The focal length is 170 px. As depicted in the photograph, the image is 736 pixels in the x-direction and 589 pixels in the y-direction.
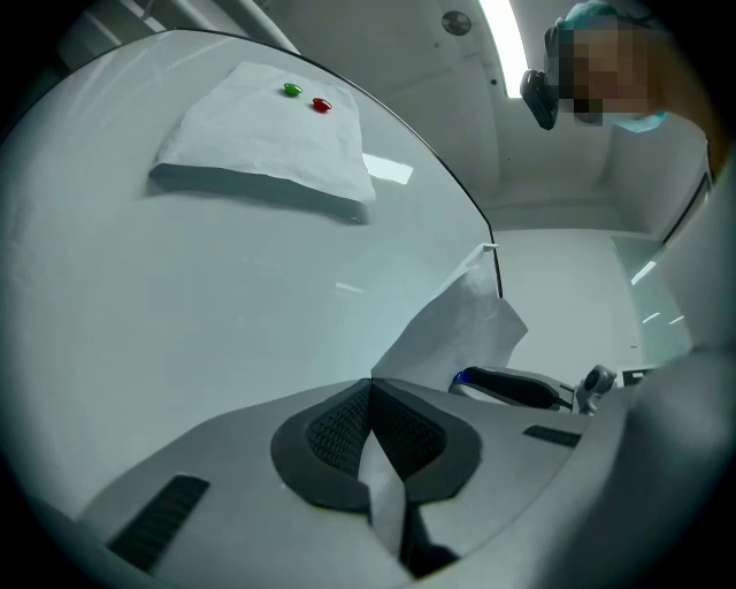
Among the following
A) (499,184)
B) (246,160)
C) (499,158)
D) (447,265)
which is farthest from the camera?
(499,184)

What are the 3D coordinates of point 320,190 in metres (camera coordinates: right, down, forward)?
(-0.042, -0.090, 0.134)

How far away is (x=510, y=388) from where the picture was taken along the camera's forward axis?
133 millimetres

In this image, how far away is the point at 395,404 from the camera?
0.266ft

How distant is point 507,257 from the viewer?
1255 millimetres

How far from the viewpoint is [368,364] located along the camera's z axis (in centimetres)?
13.6

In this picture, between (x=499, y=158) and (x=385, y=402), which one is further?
(x=499, y=158)

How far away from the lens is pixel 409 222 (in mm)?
214

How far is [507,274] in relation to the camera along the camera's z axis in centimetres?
118.5

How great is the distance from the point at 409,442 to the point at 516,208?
233.5cm

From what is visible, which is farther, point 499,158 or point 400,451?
point 499,158

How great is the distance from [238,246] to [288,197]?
59 mm

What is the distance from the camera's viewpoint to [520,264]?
3.822 feet

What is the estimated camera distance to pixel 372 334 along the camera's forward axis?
0.476 feet

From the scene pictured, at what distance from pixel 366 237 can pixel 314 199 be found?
0.060 metres

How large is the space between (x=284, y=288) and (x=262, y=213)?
0.060 meters

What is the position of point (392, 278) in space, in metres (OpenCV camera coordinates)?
(0.024, -0.015, 0.173)

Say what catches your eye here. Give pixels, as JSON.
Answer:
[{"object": "sheet", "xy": [461, 327]}]
